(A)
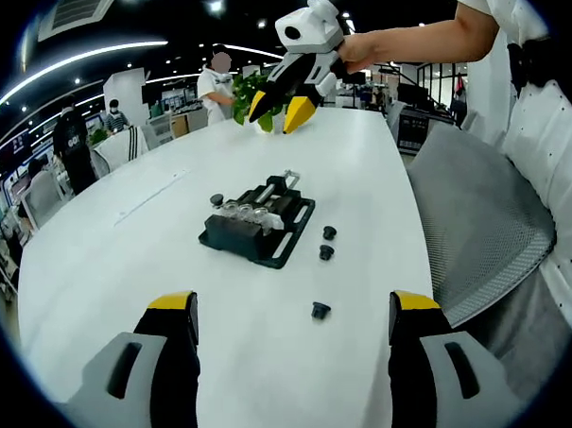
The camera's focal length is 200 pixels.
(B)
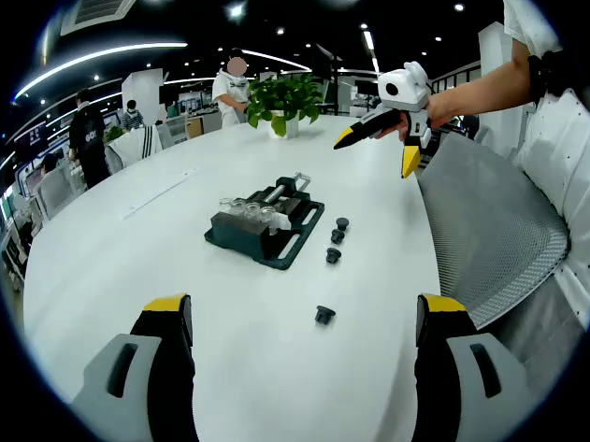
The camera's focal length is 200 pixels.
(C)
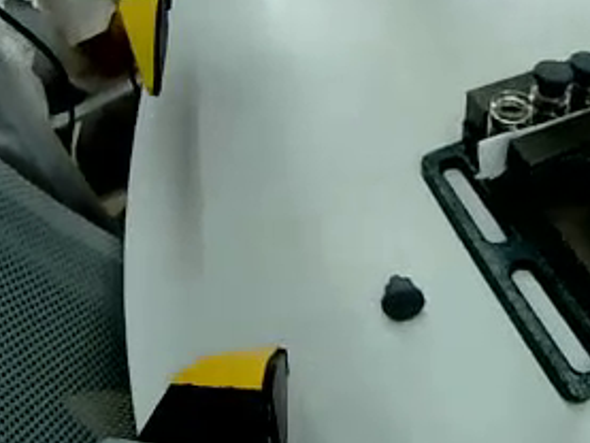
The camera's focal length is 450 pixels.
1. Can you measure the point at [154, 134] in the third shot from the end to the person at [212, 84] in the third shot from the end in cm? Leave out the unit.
64.9
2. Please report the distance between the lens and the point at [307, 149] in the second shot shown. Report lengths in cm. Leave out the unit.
63.4
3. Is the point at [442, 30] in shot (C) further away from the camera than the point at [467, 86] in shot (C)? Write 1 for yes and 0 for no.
1
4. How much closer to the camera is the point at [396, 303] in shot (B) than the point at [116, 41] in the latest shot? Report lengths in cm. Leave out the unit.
60.0
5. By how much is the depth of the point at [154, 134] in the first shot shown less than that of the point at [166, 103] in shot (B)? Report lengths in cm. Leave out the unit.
172.7
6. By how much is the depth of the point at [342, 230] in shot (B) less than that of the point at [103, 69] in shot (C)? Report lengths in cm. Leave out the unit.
54.8
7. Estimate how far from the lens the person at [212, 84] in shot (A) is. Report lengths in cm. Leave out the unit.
124.9
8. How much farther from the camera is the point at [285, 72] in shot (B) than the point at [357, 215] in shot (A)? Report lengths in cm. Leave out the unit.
472.9
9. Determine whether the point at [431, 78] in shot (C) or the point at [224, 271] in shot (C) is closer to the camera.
point at [224, 271] in shot (C)
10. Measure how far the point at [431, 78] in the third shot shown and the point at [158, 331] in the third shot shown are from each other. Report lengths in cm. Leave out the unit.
23.8
